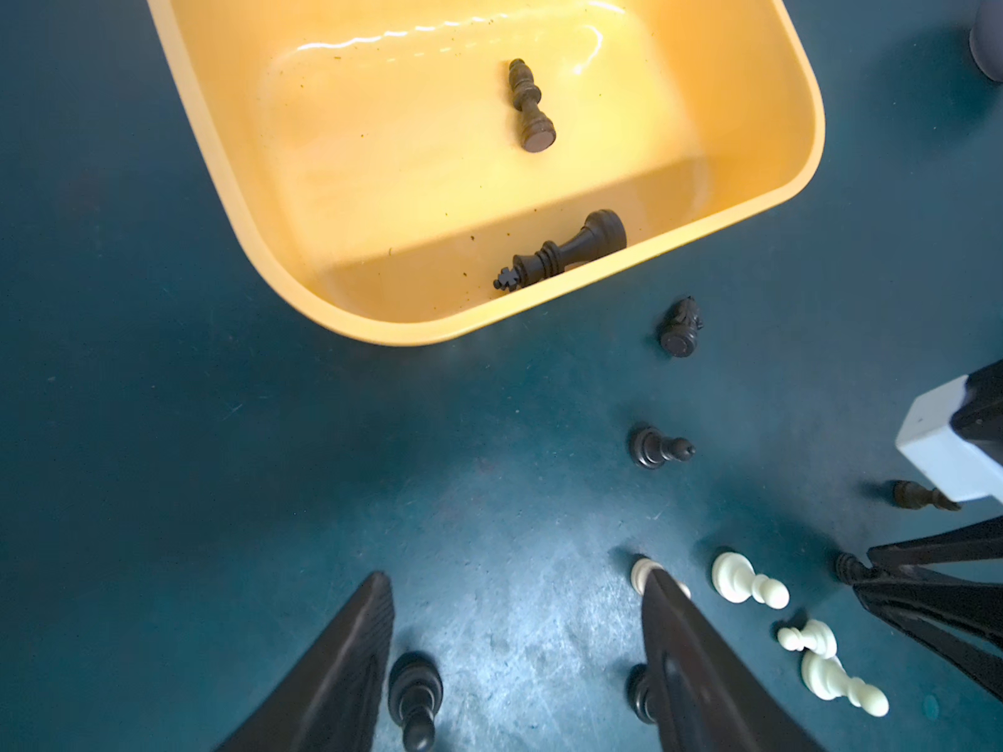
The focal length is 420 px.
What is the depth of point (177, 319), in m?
0.165
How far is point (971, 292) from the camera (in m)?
0.291
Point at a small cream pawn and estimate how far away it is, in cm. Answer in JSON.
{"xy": [815, 638], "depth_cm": 20.9}
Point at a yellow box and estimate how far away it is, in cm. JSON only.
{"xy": [380, 183], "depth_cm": 19.1}
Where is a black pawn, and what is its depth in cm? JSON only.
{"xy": [652, 447], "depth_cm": 20.0}
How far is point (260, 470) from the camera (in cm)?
16.4
